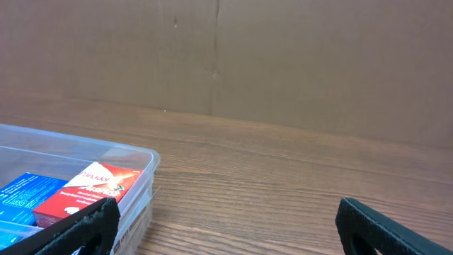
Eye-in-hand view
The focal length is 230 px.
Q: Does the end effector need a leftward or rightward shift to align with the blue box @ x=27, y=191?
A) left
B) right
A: A)
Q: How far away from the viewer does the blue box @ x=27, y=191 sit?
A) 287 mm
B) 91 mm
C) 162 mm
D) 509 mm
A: A)
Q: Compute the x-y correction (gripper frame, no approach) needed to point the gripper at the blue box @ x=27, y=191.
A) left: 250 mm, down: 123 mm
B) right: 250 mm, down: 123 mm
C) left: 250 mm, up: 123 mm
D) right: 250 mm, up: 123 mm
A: A)
